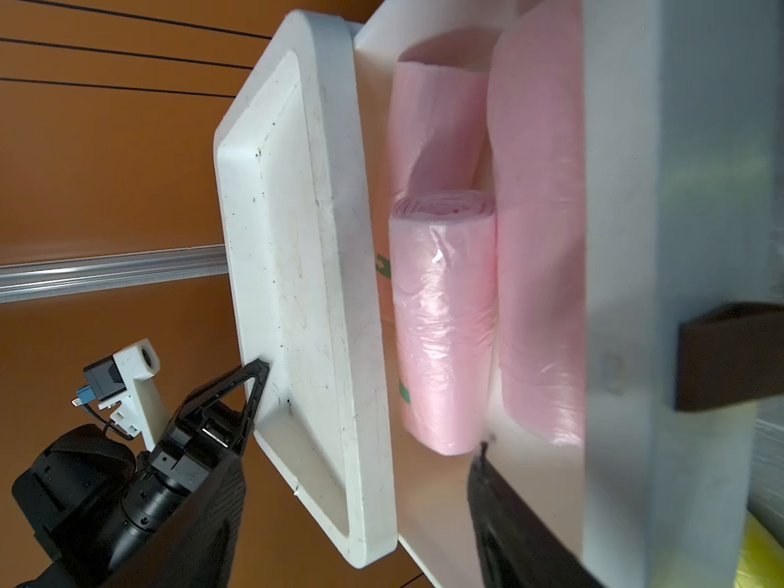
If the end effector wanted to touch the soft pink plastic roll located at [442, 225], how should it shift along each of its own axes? Right by 0.034 metres; up by 0.050 metres; forward by 0.065 metres
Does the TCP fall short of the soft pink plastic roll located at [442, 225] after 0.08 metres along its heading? Nope
